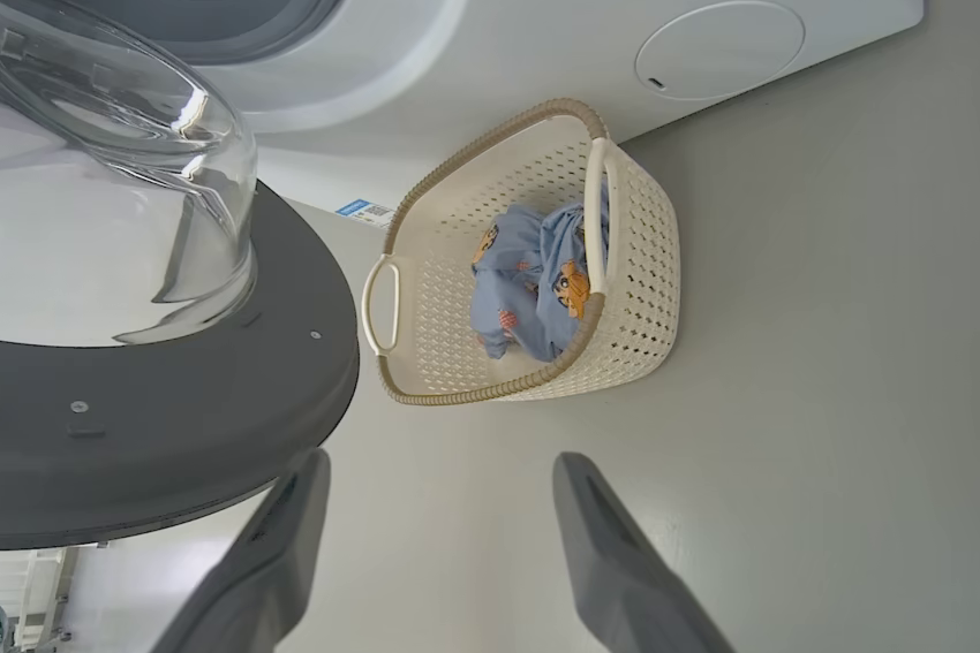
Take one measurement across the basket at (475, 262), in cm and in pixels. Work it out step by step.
True size ≈ 30.4 cm
Opposite edges: (364, 283), (676, 226)
Size in pixels = √((676 - 364)² + (283 - 226)²) = 317 px
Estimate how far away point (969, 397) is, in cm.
31.6
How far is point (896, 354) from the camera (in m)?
0.348
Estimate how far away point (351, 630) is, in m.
0.833
